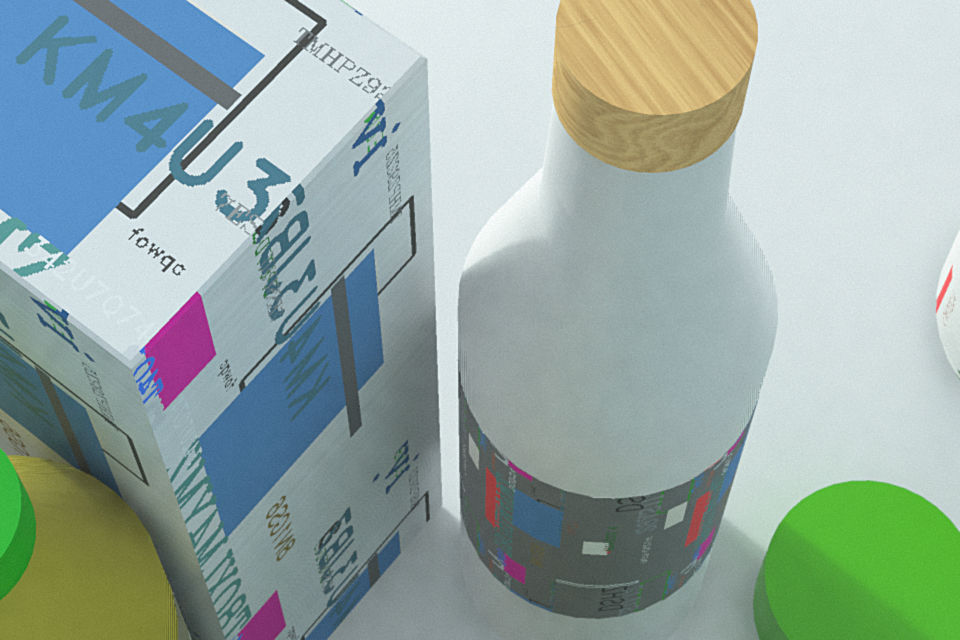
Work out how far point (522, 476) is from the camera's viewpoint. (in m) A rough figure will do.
It's about 0.41 m away.
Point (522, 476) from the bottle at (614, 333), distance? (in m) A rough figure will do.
They're about 0.06 m apart.
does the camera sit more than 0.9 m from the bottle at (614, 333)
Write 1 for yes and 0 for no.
0
